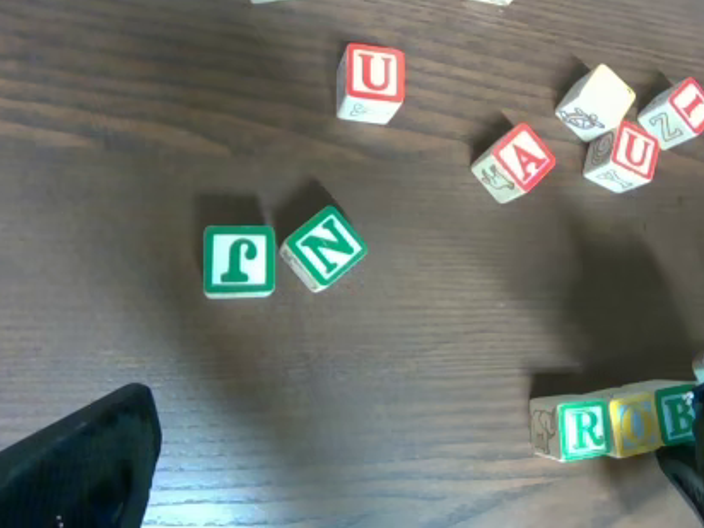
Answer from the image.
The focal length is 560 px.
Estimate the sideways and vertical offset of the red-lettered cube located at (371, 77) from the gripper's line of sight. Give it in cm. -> left 2.6 centimeters, up 1.3 centimeters
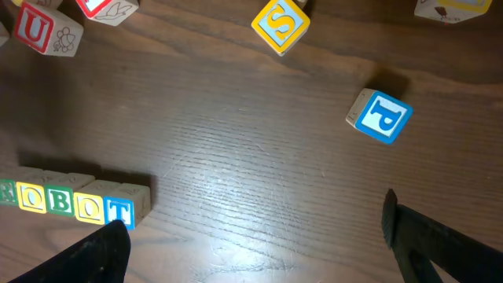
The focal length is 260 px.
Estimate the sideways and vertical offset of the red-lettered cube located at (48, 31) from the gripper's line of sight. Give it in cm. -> left 15.6 centimeters, up 6.7 centimeters
